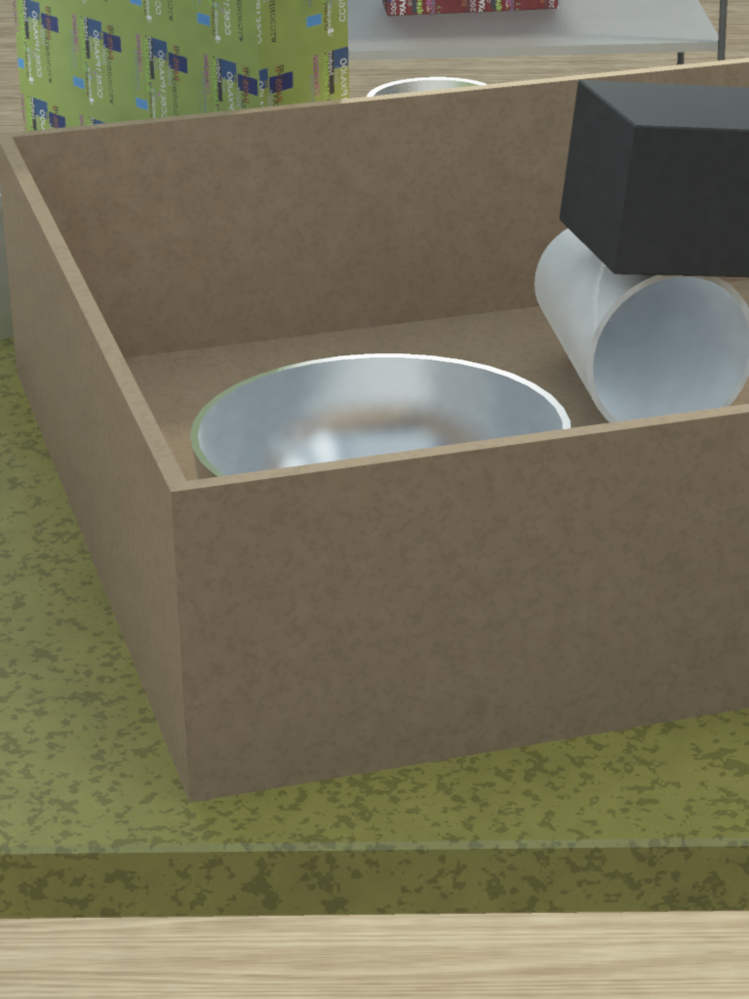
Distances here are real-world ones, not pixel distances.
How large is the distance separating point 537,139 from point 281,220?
0.134m

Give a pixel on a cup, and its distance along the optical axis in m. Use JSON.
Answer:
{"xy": [647, 337], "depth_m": 1.180}

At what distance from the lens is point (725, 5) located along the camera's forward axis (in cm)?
271.7

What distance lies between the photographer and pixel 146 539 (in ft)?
2.876

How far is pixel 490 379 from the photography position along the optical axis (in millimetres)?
1026

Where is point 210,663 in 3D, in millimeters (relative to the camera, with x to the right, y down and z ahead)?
(-56, 56, 843)

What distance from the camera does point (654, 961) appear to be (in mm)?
1973

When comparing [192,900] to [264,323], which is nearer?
[192,900]

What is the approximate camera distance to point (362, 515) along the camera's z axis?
83.5 centimetres

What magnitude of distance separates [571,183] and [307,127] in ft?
0.475

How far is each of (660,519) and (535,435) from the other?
5.8 centimetres

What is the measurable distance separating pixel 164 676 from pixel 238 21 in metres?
0.418

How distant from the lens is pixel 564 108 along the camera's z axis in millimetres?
1224

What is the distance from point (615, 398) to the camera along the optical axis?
1.136 metres

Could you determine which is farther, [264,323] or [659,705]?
[264,323]

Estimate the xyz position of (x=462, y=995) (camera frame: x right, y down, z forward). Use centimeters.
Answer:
(6.9, 38.7, 193.8)

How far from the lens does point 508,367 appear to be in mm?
1196

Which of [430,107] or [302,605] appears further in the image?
[430,107]
